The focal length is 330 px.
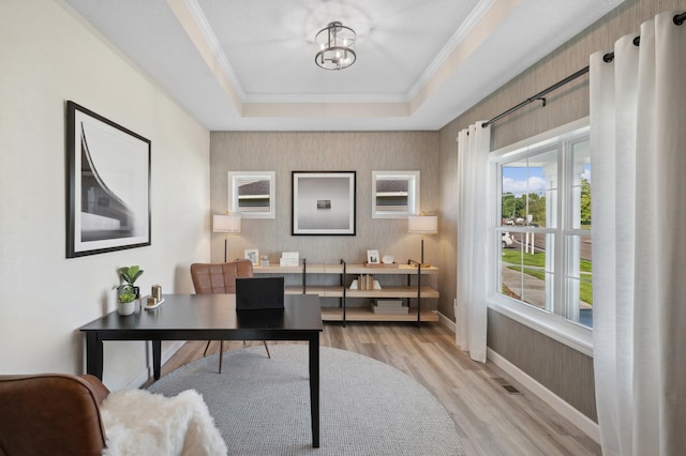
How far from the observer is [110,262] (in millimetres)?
2266

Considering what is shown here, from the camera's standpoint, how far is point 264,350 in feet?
10.8

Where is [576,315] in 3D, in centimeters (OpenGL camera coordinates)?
(169, -64, -238)

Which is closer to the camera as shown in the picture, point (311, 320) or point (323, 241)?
point (311, 320)

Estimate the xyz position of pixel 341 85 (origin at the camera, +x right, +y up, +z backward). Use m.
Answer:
(-0.02, 1.53, -3.49)

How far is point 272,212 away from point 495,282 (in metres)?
2.84

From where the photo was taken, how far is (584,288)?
234 cm

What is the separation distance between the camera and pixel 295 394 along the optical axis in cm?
244

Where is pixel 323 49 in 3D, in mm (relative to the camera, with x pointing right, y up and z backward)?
(-150, 1354, -2482)

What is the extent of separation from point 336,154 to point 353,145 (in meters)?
0.27

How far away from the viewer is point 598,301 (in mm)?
1839

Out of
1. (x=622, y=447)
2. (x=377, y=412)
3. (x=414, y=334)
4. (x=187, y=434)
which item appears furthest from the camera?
(x=414, y=334)

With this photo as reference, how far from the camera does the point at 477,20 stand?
2311 mm

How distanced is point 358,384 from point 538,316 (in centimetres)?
154

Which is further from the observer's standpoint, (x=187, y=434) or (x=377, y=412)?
(x=377, y=412)

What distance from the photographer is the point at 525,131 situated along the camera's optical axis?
8.57 feet

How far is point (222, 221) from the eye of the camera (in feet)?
13.2

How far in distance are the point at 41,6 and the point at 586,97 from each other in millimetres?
3067

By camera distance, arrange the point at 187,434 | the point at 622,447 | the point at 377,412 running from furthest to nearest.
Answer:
the point at 377,412 → the point at 622,447 → the point at 187,434

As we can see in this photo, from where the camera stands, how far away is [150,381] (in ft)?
8.84

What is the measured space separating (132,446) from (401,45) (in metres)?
3.05

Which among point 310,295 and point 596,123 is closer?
point 596,123

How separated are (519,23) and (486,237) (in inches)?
70.2
